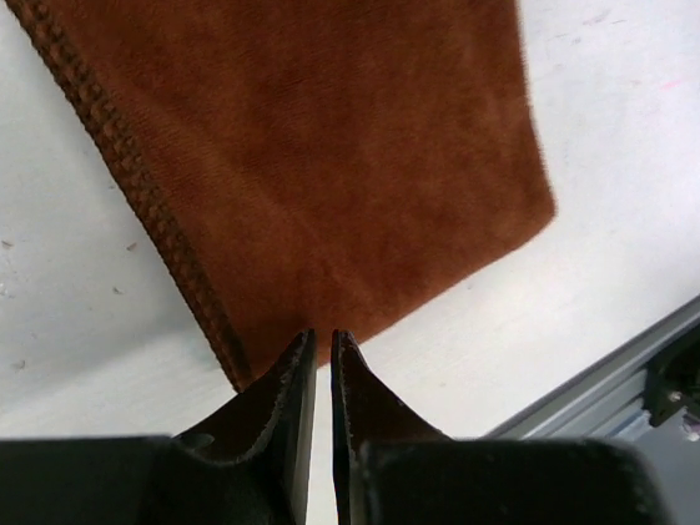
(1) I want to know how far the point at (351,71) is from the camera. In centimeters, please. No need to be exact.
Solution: Approx. 16 centimeters
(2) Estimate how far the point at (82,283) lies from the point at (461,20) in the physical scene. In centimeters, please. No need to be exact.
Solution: Approx. 15 centimeters
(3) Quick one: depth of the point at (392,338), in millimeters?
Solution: Approx. 223 millimeters
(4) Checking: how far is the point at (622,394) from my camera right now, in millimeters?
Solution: Approx. 352 millimeters
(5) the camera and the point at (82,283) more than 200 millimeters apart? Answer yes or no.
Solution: No
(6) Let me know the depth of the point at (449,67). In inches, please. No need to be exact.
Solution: Approx. 7 inches
